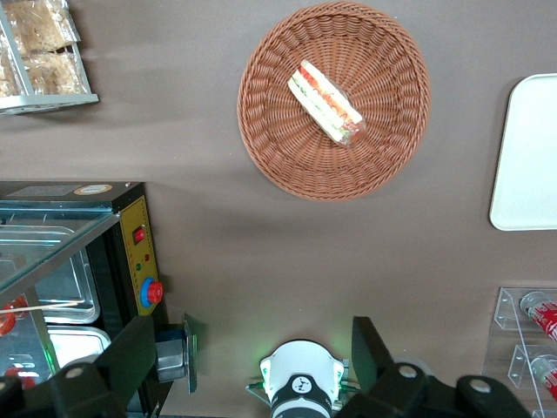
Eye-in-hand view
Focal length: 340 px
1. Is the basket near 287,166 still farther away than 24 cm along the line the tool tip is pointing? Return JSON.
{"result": true}
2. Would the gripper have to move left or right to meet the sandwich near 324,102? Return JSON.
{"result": "right"}
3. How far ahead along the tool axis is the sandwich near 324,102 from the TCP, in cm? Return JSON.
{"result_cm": 34.4}
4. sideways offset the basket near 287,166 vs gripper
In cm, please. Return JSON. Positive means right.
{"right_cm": 2.6}
